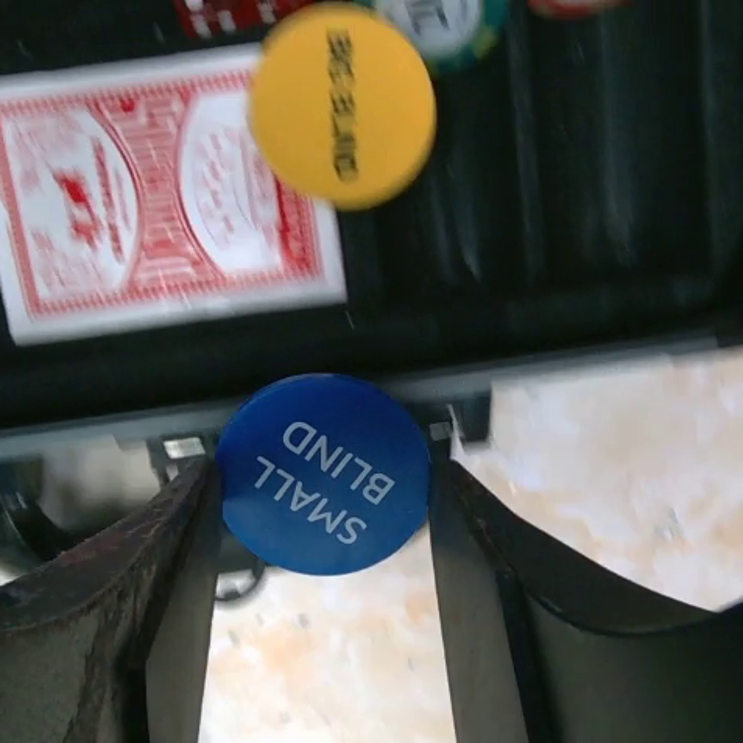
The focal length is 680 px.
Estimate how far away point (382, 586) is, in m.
0.229
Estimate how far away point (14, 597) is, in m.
0.074
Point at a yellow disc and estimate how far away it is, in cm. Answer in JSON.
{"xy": [340, 84], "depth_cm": 16.9}
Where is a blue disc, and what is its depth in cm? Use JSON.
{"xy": [321, 458], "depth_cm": 14.5}
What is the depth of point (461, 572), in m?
0.107
